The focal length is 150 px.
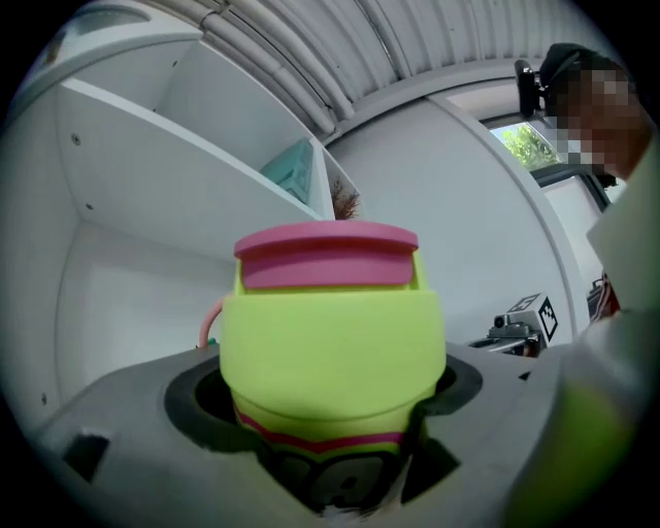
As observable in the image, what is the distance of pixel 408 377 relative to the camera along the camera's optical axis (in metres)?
0.05

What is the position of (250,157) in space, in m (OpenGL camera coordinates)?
(-0.236, 0.309, -0.376)

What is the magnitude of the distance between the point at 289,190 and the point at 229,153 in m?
0.35

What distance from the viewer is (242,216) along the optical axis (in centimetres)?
19.8

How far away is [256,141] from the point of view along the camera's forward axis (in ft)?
1.12

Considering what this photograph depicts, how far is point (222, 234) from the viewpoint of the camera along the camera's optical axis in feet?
0.74

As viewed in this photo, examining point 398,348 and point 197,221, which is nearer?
point 398,348

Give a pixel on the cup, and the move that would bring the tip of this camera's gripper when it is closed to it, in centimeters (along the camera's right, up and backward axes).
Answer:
[330,331], offset (-0.8, 3.1, 6.2)

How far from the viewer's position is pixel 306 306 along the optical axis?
49 mm

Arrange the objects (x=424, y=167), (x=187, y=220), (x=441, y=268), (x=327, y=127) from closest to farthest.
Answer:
(x=187, y=220), (x=441, y=268), (x=424, y=167), (x=327, y=127)

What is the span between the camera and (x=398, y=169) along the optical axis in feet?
2.53

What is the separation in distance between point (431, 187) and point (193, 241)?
3.043 feet

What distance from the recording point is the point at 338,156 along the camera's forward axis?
1.06 metres

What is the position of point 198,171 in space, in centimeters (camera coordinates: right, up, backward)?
(-13.6, 9.4, -11.8)

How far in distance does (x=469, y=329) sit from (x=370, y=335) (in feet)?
2.29

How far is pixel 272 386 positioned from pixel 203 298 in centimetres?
30.9

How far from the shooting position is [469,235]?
0.52 metres

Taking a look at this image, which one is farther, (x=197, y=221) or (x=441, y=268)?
(x=441, y=268)
